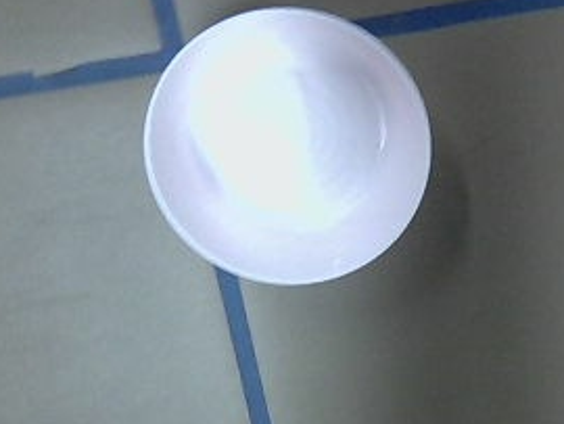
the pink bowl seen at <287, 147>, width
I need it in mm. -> 122 mm
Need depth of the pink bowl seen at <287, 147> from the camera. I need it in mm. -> 451 mm
